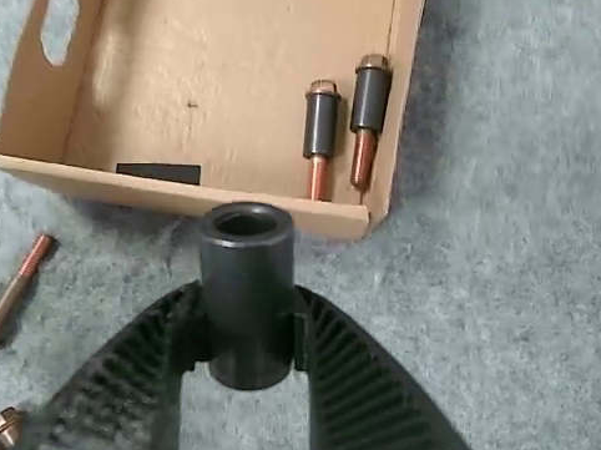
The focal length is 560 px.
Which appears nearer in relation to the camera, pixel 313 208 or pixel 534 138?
pixel 313 208

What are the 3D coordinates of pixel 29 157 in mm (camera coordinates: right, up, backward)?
(-149, 37, -307)

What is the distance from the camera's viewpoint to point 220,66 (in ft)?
1.140

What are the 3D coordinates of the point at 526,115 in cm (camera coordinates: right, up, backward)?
(13.0, 6.3, -33.2)

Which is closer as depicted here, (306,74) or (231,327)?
(231,327)

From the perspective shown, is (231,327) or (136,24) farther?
(136,24)

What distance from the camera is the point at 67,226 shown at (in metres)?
0.332

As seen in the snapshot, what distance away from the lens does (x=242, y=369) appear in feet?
0.432

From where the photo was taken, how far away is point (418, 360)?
12.15 inches

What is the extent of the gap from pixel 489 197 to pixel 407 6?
0.116 meters

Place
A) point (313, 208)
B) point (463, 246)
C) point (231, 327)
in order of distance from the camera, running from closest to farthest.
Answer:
point (231, 327) < point (313, 208) < point (463, 246)

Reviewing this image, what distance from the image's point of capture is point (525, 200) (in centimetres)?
32.3

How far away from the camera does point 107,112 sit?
34.7 centimetres

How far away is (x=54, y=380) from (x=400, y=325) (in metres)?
0.198

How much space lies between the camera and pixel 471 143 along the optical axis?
0.331m

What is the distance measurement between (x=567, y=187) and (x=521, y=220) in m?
0.032

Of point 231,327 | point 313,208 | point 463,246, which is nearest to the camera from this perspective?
point 231,327

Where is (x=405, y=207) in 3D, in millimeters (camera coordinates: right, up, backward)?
(60, 10, -325)

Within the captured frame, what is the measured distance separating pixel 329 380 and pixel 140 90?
0.287m

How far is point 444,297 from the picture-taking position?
31.4 cm

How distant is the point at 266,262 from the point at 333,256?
0.203 m

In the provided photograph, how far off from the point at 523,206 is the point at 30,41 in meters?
0.282

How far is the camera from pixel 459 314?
0.312 meters
